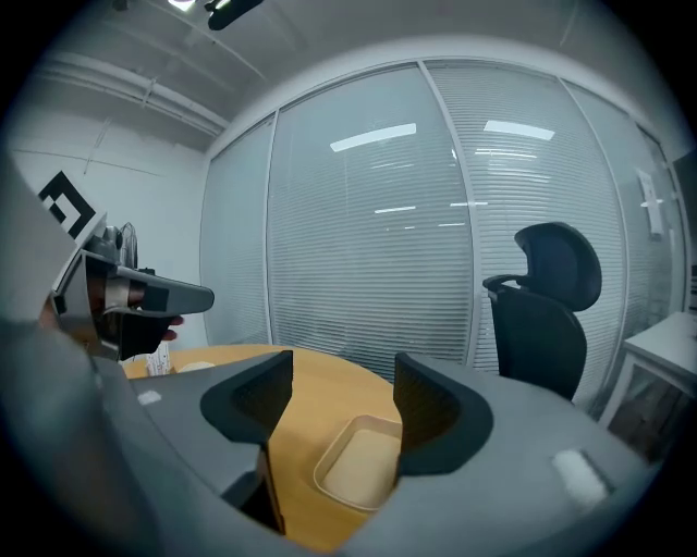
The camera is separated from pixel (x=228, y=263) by 1096mm.
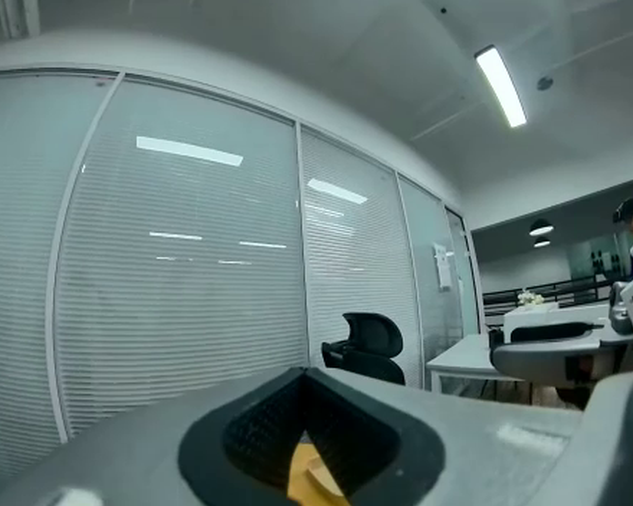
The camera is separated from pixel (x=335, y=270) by 1194mm.
